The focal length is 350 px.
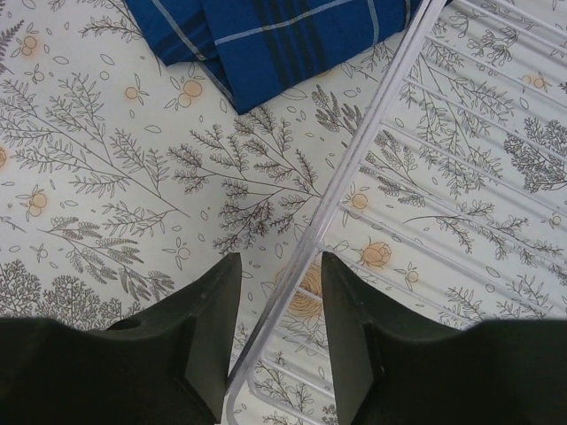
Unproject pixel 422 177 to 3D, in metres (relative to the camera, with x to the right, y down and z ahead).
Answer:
(0.096, -0.027, 0.241)

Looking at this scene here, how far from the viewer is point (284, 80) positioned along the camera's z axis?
0.226 metres

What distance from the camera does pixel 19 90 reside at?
238 mm

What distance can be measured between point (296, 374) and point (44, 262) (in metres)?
0.190

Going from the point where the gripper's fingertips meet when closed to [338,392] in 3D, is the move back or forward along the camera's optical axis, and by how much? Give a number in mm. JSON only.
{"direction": "back", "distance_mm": 52}

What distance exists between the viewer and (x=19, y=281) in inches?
9.36

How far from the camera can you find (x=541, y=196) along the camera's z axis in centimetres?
24.2

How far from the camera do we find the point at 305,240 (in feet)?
0.785

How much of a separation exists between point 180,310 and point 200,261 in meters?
0.158

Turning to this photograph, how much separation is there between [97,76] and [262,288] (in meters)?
0.186

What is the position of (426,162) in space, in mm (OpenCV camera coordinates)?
(99, -37, 241)

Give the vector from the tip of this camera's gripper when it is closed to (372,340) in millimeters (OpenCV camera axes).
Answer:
(17, 2, -89)

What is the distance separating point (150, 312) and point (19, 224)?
0.216m

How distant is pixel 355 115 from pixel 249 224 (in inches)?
4.14

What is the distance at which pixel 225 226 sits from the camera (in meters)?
0.239

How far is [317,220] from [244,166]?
0.206 feet

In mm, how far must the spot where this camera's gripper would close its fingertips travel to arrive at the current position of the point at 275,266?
92

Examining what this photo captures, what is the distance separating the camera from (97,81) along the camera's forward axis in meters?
0.239

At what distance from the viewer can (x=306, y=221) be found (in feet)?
0.787

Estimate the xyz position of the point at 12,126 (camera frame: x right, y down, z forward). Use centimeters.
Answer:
(-18.8, -6.3, 23.8)

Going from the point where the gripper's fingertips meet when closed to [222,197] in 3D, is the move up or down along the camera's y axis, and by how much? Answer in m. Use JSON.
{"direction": "up", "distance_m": 0.032}

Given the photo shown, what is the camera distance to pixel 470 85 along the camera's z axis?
0.793 ft
